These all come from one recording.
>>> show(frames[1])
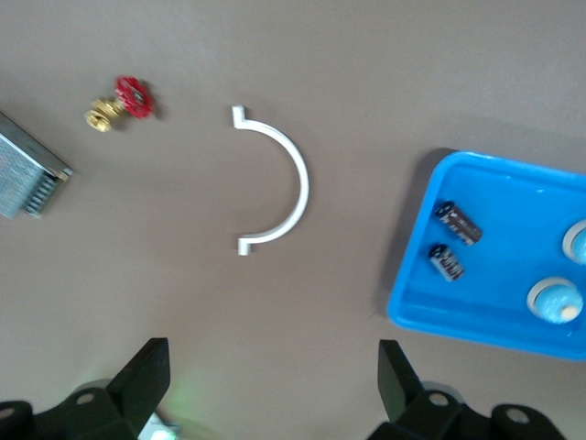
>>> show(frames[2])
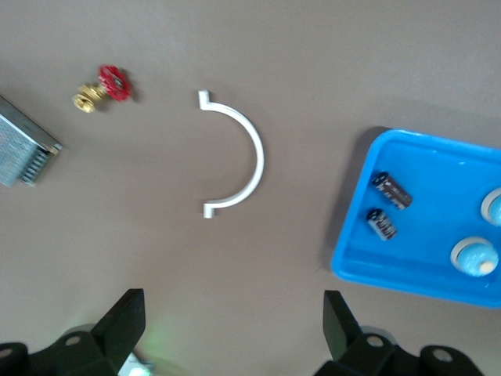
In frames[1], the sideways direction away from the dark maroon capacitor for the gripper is left.
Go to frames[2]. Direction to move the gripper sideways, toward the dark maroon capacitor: right.
